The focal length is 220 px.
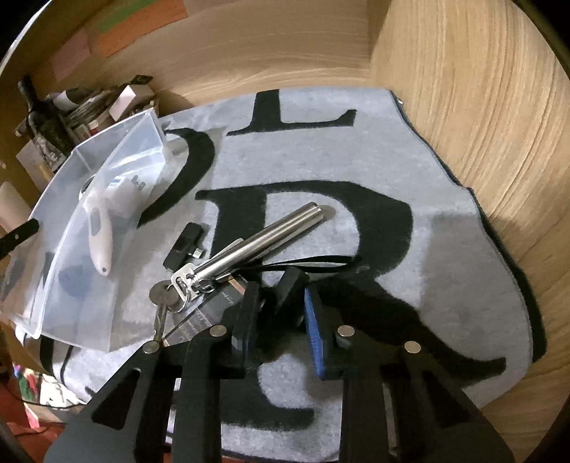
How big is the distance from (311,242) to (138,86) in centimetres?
43.7

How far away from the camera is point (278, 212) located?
17.5cm

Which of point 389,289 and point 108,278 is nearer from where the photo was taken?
point 389,289

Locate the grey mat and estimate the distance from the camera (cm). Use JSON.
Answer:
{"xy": [410, 150], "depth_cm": 19.8}

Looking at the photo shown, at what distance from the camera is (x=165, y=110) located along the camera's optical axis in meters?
0.37

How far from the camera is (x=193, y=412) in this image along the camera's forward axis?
0.135 ft

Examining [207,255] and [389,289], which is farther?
[207,255]

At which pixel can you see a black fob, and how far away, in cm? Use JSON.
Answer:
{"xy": [290, 285], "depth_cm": 11.7}

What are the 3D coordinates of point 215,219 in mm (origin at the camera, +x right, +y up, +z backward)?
(-53, 14, -180)

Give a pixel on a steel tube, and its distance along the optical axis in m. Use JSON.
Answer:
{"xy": [264, 239], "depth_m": 0.145}

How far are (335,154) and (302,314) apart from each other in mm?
164

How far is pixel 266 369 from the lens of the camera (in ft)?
0.35

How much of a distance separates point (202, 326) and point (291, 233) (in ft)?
0.28

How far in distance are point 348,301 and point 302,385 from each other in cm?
5.6

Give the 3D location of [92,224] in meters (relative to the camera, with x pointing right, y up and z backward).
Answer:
(-0.173, 0.011, -0.148)

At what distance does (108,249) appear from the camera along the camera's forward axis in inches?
6.15

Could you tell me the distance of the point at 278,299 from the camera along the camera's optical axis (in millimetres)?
117

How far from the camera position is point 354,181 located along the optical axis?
0.600 ft

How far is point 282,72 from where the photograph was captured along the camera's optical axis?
1.079 feet

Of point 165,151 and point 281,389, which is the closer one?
point 281,389
